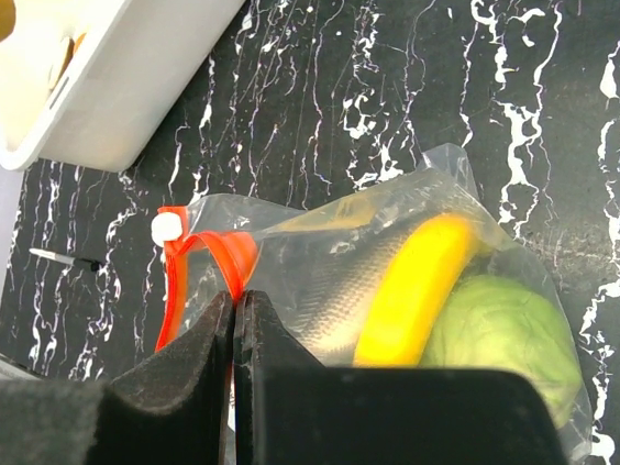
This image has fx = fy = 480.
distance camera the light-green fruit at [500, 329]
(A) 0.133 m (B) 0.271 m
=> B
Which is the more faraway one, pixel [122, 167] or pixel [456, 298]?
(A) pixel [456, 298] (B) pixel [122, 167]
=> B
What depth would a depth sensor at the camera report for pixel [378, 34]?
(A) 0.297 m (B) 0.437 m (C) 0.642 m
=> B
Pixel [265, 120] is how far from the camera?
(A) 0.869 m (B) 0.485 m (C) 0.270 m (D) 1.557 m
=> B
